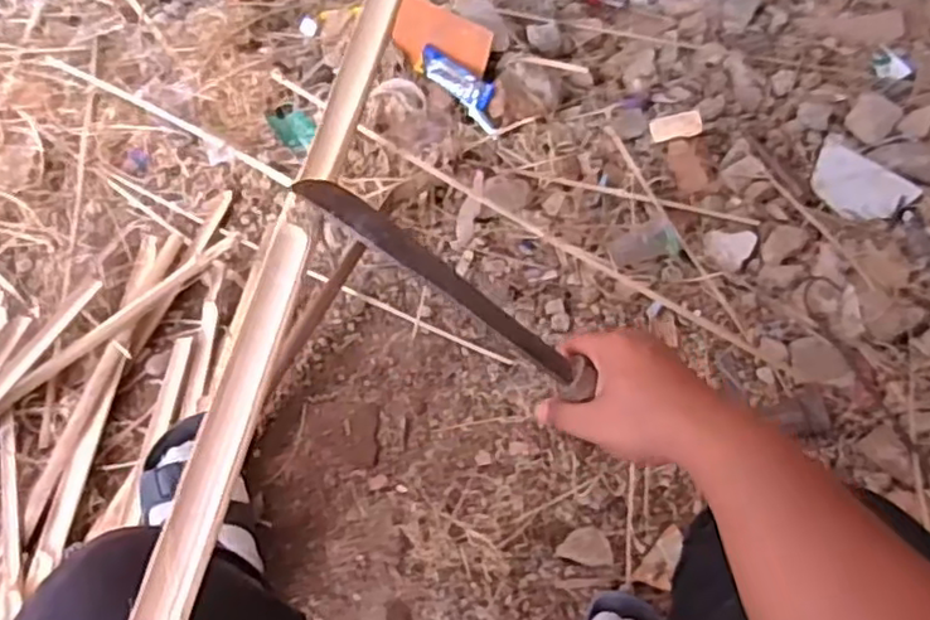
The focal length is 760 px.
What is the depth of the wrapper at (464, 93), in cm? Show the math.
Opposite edges: (422, 57), (498, 129)
Actual size ≈ 16.7 cm
Size in pixels = √((498 - 422)² + (129 - 57)²) = 105 px
Distance = focal length × actual size / size in pixels = 760 × 16.7 / 105 = 120.9 cm
